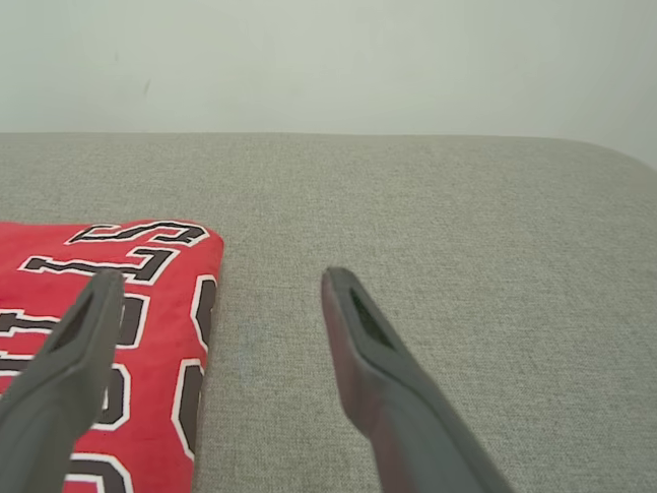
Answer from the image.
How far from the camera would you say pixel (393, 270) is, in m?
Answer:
0.281 metres.
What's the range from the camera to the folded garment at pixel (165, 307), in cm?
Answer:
19.8 centimetres.
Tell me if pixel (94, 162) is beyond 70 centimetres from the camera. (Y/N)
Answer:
N.
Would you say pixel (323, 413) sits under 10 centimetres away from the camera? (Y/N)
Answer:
N.
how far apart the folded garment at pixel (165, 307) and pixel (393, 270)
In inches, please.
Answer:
5.2 inches.
